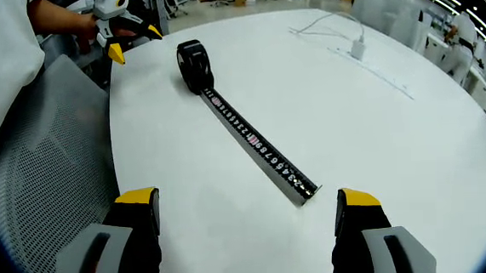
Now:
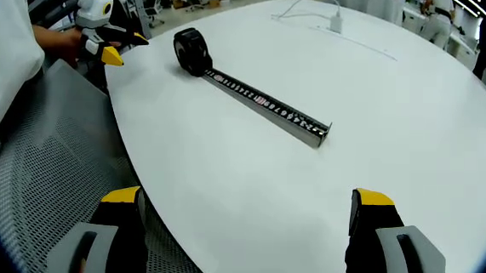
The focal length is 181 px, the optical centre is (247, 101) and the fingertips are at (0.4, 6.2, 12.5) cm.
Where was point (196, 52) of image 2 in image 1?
[196, 69]
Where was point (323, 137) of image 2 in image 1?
[308, 198]
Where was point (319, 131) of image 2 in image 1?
[306, 190]
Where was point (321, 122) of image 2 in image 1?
[311, 181]
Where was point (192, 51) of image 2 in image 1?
[192, 67]
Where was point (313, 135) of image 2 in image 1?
[298, 194]
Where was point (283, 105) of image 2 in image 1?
[275, 151]
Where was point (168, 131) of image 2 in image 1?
[154, 152]
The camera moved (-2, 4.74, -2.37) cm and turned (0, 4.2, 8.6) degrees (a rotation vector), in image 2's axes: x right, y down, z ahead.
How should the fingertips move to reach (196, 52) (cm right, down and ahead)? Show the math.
Match in image 1: (196, 69)
Lens distortion: too large to triangulate
Depth by eye ≈ 31.3 cm
Right of the camera ≈ -9.4 cm
Down from the camera ≈ -9.0 cm
From the fingertips = (right, down, depth) - fingertips = (-9.4, -9.0, 31.3) - (0.4, 6.2, 12.5) = (-9.8, -15.2, 18.8) cm
If I closed now, would that point be between the fingertips? no
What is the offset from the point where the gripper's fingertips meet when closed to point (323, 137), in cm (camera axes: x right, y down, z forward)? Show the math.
Match in image 1: (308, 198)
Lens distortion: too large to triangulate
Depth by eye ≈ 18.7 cm
Right of the camera ≈ 8.4 cm
Down from the camera ≈ 4.0 cm
From the fingertips = (right, down, depth) - fingertips = (8.4, 4.0, 18.7) - (0.4, 6.2, 12.5) = (8.0, -2.2, 6.2) cm
If I closed now, would that point be between the fingertips? no
